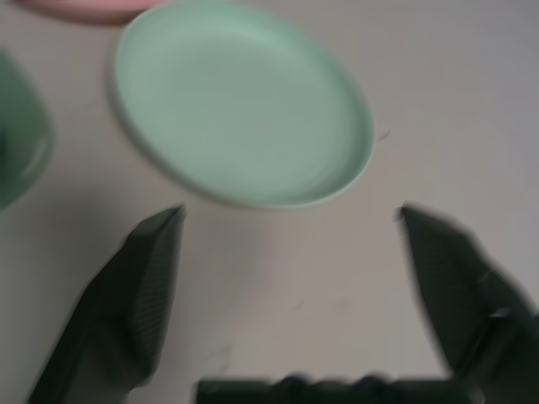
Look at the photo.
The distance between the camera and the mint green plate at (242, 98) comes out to 10.8 in.
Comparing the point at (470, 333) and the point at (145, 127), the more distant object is the point at (145, 127).
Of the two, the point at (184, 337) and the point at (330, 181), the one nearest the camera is the point at (184, 337).
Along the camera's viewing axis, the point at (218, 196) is 8.8 in out.
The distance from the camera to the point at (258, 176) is 9.6 in.
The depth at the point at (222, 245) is 8.4 in.
